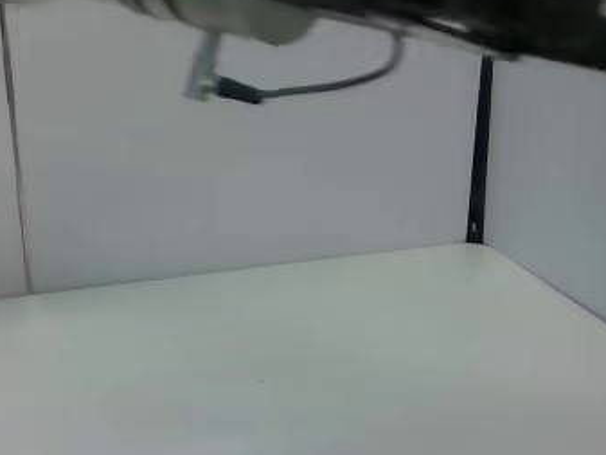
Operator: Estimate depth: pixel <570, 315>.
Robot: 0.869 metres.
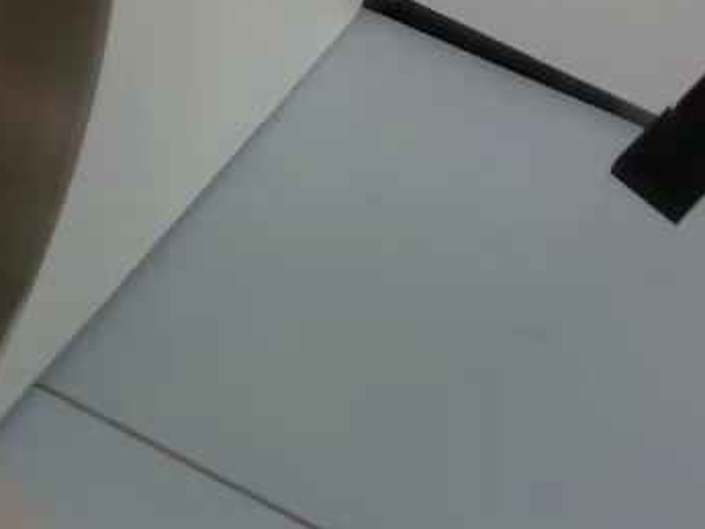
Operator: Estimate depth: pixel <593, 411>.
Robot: 0.641 metres.
